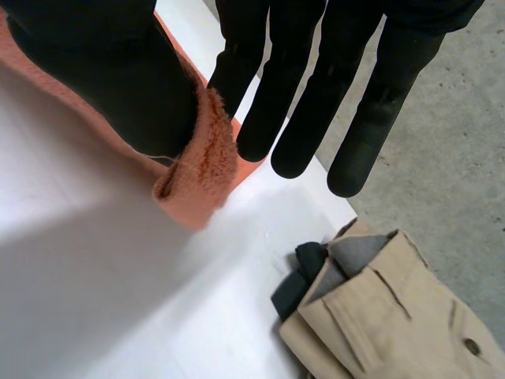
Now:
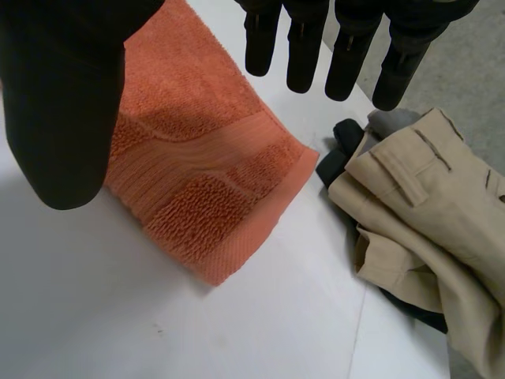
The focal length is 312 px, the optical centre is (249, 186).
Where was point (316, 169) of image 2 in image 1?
[271, 297]
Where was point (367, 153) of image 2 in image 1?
[320, 301]
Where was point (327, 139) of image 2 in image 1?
[290, 255]
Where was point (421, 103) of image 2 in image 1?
[393, 204]
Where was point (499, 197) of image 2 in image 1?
[464, 342]
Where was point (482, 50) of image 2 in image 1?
[448, 164]
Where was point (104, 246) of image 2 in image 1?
out of view
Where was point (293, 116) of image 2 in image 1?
[255, 233]
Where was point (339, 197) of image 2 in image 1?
[291, 341]
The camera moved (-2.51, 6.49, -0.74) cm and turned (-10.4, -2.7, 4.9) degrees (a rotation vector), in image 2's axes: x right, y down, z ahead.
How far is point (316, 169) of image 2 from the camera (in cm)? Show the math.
In image 1: (271, 297)
Lens distortion: small
Without the rotation = (271, 297) rotated by (10.4, 2.7, -4.9) degrees = (291, 234)
Parallax in y = 234 − 169 = 65 px
Pixels from centre = 234 − 186 = 48 px
Depth = (focal length × move down − pixels from centre × move ahead) / parallax = (312 × 6.49 − 48 × (-0.74)) / 65 = (2024.88 − (-35.52)) / 65 = 2060.4 / 65 = 31.7 cm
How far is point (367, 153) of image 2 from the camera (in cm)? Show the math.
In image 1: (320, 301)
Lens distortion: small
Without the rotation = (320, 301) rotated by (10.4, 2.7, -4.9) degrees = (339, 234)
Parallax in y = 234 − 153 = 81 px
Pixels from centre = 234 − 186 = 48 px
Depth = (focal length × move down − pixels from centre × move ahead) / parallax = (312 × 6.49 − 48 × (-0.74)) / 81 = (2024.88 − (-35.52)) / 81 = 2060.4 / 81 = 25.4 cm
